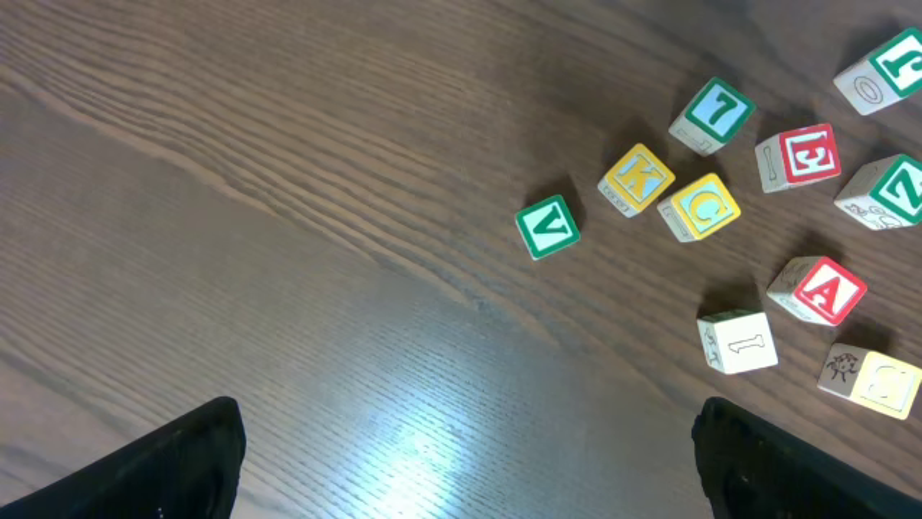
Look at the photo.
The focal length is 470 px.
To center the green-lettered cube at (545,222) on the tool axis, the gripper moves 0.049 meters to the right and 0.031 meters down.
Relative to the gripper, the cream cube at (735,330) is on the right.
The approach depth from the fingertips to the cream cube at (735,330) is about 0.150 meters.
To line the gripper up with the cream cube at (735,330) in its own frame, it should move 0.155 meters to the right and 0.080 meters down.
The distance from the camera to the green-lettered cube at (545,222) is 0.280 meters.
